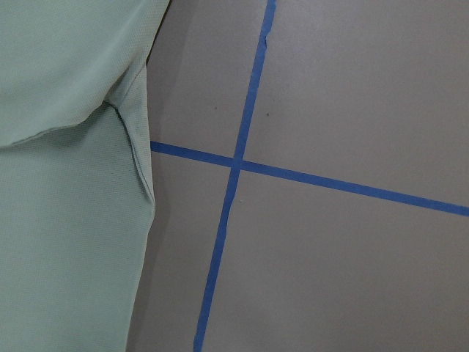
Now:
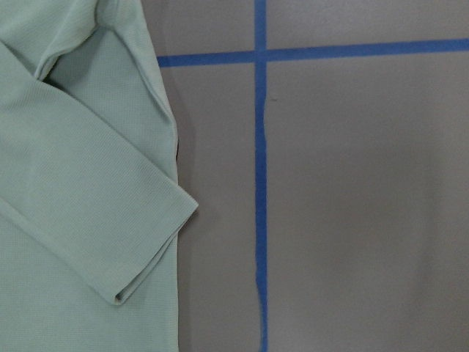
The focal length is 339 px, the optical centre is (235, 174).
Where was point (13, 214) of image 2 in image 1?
out of view
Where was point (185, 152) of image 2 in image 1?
[157, 227]
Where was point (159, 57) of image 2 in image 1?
[152, 142]
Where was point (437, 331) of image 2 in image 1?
out of view
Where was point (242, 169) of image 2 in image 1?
[202, 251]
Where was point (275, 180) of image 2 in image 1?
[227, 265]
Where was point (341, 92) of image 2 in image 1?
[292, 208]
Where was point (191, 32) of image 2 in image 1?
[184, 129]
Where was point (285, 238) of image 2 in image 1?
[224, 312]
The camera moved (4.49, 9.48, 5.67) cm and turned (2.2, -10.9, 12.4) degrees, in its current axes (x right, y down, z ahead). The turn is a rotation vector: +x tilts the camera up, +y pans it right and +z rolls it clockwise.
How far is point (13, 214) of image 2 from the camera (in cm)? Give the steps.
In image 1: out of view, so can't triangulate
Depth by eye: about 30.6 cm
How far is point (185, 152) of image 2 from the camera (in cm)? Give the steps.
In image 1: (157, 227)
Lens distortion: small
Corrected for the turn = (157, 227) rotated by (-2.2, 10.9, -12.4) degrees = (236, 248)
Disparity in y = 248 - 152 = 96 px
Pixels from centre = 248 - 174 = 74 px
Depth = (focal length * move down - pixels from centre * move ahead) / disparity = (339 * 9.48 - 74 * 5.67) / 96 = (3213.72 - 419.58) / 96 = 2794.14 / 96 = 29.1 cm
